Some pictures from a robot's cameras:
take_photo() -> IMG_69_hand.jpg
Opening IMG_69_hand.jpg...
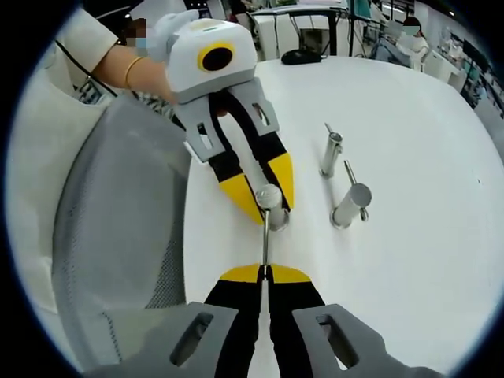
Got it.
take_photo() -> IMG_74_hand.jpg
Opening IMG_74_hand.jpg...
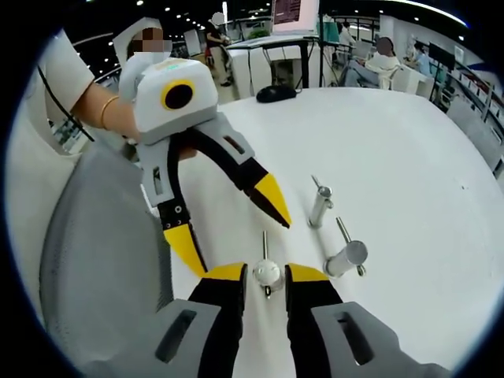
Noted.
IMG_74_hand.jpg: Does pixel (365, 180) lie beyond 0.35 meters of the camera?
no
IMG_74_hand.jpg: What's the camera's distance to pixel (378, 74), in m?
1.149 meters
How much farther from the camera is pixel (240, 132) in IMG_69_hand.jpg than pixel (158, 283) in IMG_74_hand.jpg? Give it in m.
0.071 meters
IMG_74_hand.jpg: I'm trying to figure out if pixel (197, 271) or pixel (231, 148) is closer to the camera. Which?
pixel (197, 271)
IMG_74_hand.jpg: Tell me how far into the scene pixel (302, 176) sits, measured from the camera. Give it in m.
0.231 meters
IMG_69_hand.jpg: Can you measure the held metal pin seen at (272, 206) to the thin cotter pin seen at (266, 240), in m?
0.032 meters
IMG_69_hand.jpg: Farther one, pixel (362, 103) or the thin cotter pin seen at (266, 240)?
pixel (362, 103)
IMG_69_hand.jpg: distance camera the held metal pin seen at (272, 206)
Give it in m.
0.115 meters
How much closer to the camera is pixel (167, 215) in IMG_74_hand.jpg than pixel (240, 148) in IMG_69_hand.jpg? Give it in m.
0.121 meters
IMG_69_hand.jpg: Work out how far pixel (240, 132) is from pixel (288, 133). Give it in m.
0.073 meters
